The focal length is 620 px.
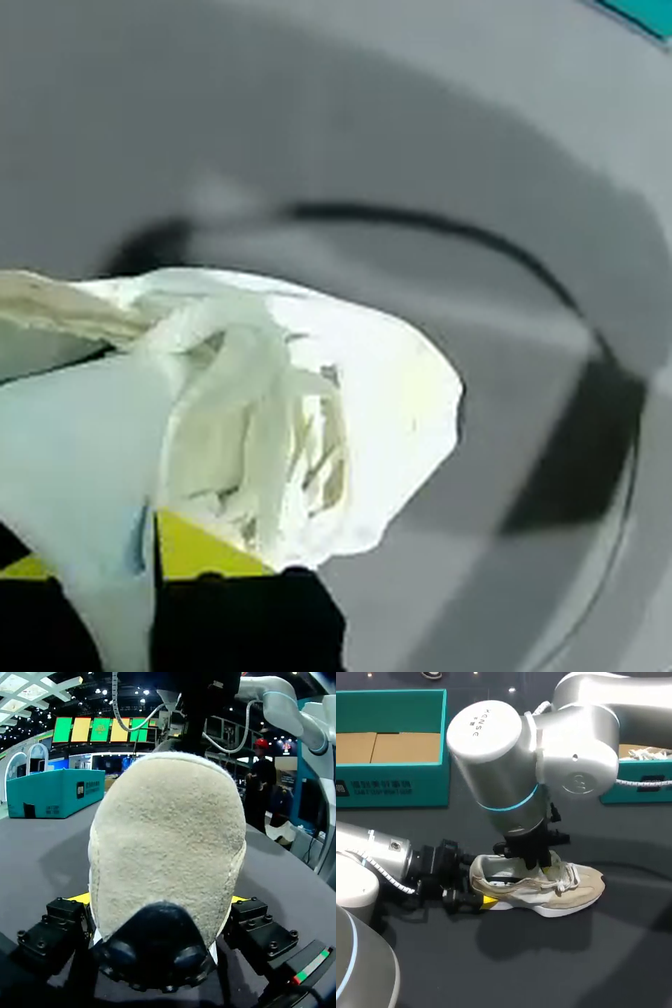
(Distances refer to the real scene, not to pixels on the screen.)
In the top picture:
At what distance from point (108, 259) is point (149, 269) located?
15mm

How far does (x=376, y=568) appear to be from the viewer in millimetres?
273

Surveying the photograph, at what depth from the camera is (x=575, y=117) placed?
0.372 m

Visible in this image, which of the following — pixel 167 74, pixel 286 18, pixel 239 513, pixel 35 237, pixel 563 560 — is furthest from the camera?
pixel 563 560

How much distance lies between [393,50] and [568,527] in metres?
0.292

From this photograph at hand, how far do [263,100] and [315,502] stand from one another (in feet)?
0.547

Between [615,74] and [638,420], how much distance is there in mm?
250

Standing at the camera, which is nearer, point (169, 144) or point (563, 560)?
point (169, 144)

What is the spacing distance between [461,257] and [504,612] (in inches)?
7.95

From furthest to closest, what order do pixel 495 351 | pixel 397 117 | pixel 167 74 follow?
pixel 495 351
pixel 397 117
pixel 167 74

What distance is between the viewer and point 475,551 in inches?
12.21

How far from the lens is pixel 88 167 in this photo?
0.202 metres

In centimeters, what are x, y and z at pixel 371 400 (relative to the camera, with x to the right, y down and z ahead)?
(1.1, 1.9, 18.7)

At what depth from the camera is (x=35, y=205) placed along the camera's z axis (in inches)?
7.53

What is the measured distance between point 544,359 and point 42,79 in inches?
11.40

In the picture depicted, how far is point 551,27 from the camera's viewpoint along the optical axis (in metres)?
0.369

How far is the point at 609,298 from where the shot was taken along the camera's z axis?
0.383 m

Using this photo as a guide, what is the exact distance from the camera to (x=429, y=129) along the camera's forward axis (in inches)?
11.55

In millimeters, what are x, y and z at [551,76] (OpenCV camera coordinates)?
(150, -158, 361)

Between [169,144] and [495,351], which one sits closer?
[169,144]

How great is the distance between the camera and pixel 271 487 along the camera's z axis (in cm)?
14.1

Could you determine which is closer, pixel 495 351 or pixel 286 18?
pixel 286 18

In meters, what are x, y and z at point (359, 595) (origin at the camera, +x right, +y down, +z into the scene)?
(0.017, 0.118, 0.268)
